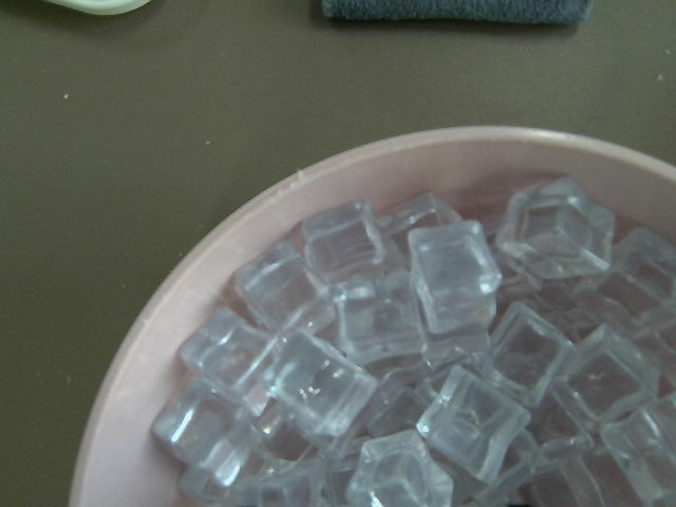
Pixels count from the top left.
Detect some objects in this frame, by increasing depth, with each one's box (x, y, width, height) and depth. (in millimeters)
- pink plastic bowl: [70, 127, 606, 380]; 129 mm
- clear plastic ice cube: [496, 177, 119, 102]; 133 mm
- clear plastic ice cube: [601, 394, 75, 111]; 136 mm
- clear plastic ice cube: [409, 221, 93, 113]; 140 mm
- clear plastic ice cube: [556, 325, 104, 104]; 142 mm
- clear plastic ice cube: [180, 308, 95, 107]; 143 mm
- clear plastic ice cube: [263, 331, 114, 105]; 145 mm
- clear plastic ice cube: [236, 241, 99, 92]; 147 mm
- clear plastic ice cube: [301, 201, 85, 82]; 147 mm
- clear plastic ice cube: [378, 192, 84, 67]; 147 mm
- clear plastic ice cube: [335, 271, 90, 93]; 147 mm
- clear plastic ice cube: [152, 379, 98, 106]; 148 mm
- clear plastic ice cube: [484, 302, 92, 105]; 149 mm
- clear plastic ice cube: [416, 367, 114, 116]; 150 mm
- clear plastic ice cube: [346, 430, 107, 77]; 152 mm

